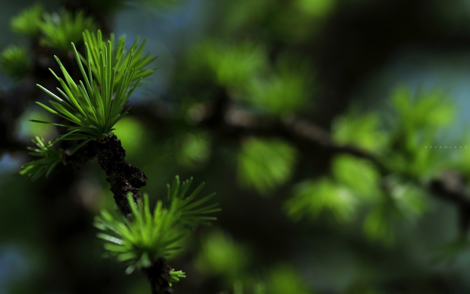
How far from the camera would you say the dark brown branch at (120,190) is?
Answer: around 5.1 in
